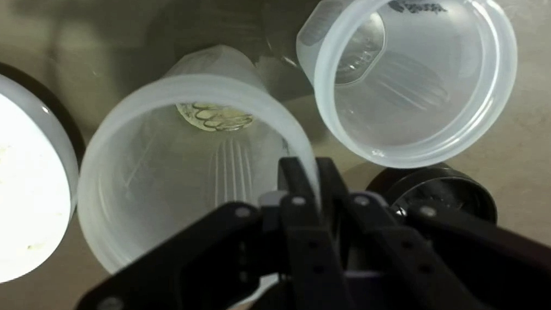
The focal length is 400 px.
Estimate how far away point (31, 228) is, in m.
0.285
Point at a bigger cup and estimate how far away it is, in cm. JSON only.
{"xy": [406, 45], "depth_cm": 27.9}
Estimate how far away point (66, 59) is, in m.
0.303
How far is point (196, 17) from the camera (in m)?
0.296
